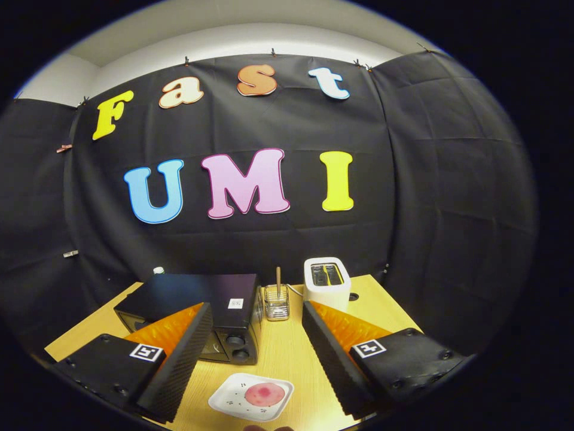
Input: From this vantage point, how far off is the white slot toaster at <326, 281>?
Output: 48.2 cm
Input: how far away is point <184, 195> from the camera in this shot
Output: 77.5 cm
Input: In this picture, how far from the camera is the black toaster oven at <205, 297>?
Output: 37.0 cm
Input: Is point <116, 306> in front of point <259, 255>, as seen from the camera? Write 1 for yes and 0 for no.
Output: 1
Input: Check if point <387, 142> is closer to camera than the wooden table at <283, 354>. Write 1 for yes and 0 for no.
Output: 0
Input: What's the camera's distance to point <299, 211>?
Output: 86.2 cm
Input: Depth of point <261, 83> from the viewer?
Output: 75.7 cm
Input: What's the as-the-crow-flies distance from point <261, 83> to the black toaster oven at <205, 297>?
Output: 104.2 cm
